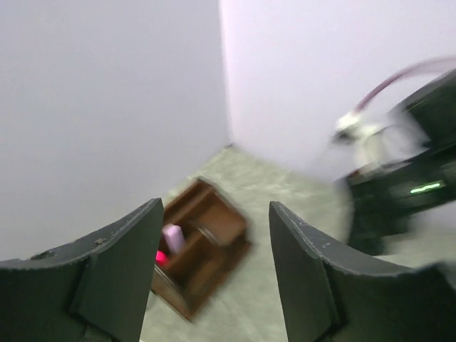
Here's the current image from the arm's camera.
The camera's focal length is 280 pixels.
the pastel pink highlighter at column 173, row 234 span across - 3.0 cm
the pastel pink highlighter at column 173, row 234 long side - 4.8 cm
